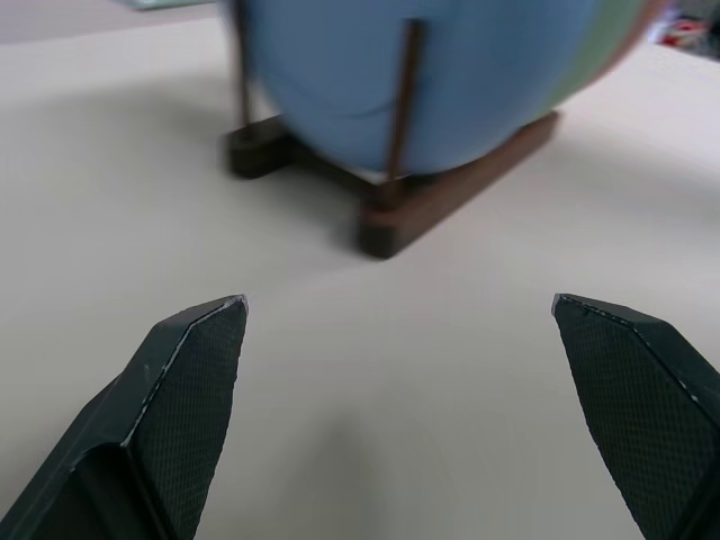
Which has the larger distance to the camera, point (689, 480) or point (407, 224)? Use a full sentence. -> Of point (689, 480) and point (407, 224), the more distant from the viewpoint is point (407, 224).
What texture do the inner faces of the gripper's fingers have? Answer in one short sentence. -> They have a fine, grid-like texture.
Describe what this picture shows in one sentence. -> Two dark gripper fingers point toward a brown wooden rack holding a blue, rounded item with green and pinkish ones behind it, on a pale surface.
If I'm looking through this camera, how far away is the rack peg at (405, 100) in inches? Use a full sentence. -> The rack peg at (405, 100) appears at a camera distance of 6.7 in.
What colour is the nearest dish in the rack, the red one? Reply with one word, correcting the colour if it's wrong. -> Blue
